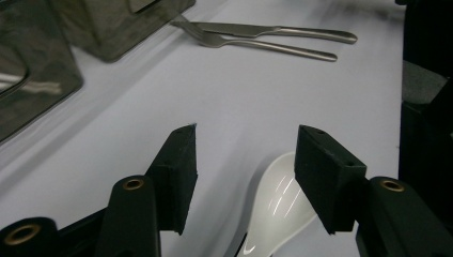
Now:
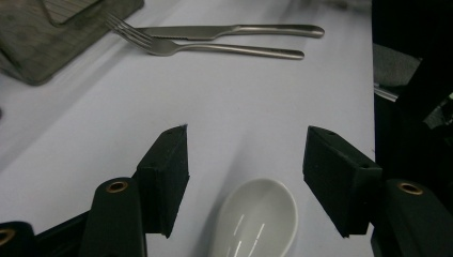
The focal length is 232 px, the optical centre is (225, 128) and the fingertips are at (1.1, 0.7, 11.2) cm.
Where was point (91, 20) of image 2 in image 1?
[154, 12]
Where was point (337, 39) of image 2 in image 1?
[370, 46]
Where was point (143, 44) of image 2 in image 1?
[196, 36]
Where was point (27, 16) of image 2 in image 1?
[115, 4]
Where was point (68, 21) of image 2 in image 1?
[141, 11]
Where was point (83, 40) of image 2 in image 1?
[147, 28]
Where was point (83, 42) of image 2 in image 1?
[147, 30]
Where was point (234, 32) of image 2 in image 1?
[275, 32]
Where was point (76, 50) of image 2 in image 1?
[140, 37]
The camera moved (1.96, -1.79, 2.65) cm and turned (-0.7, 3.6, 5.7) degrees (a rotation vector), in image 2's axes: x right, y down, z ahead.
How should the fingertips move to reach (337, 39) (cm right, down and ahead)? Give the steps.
Same point in image 1: (370, 46)
Lens distortion: small
With the camera's turn undone = (370, 46) rotated by (0.7, -3.6, -5.7) degrees = (343, 33)
Parallax in x = 343 - 337 = 6 px, too small to triangulate
Estimated depth ≈ 27.3 cm
Right of the camera = (x - centre x) · depth / focal length = (337 - 225) · 27.3 / 232 = 13.2 cm
Down from the camera = (y - centre y) · depth / focal length = (39 - 128) · 27.3 / 232 = -10.5 cm
Offset = (right, down, depth) - fingertips = (13.2, -10.5, 27.3) - (1.1, 0.7, 11.2) = (12.1, -11.2, 16.1) cm
Would the fingertips close on that exact spot? no
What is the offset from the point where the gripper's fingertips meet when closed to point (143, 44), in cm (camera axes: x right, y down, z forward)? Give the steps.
Same point in image 1: (196, 36)
Lens distortion: small
With the camera's turn undone = (196, 36) rotated by (0.7, -3.6, -5.7) degrees = (172, 36)
Parallax in x = 172 - 143 = 29 px
Pixels from centre = 172 - 225 = -53 px
Depth = (focal length · move right - pixels from centre · move ahead) / parallax = (232 · 1.96 - (-53) · 2.65) / 29 = (454.72 - (-140.45)) / 29 = 595.17 / 29 = 20.5 cm
Right of the camera = (x - centre x) · depth / focal length = (143 - 225) · 20.5 / 232 = -7.2 cm
Down from the camera = (y - centre y) · depth / focal length = (44 - 128) · 20.5 / 232 = -7.4 cm
Offset = (right, down, depth) - fingertips = (-7.2, -7.4, 20.5) - (1.1, 0.7, 11.2) = (-8.3, -8.1, 9.3) cm
Would the fingertips close on that exact spot? no
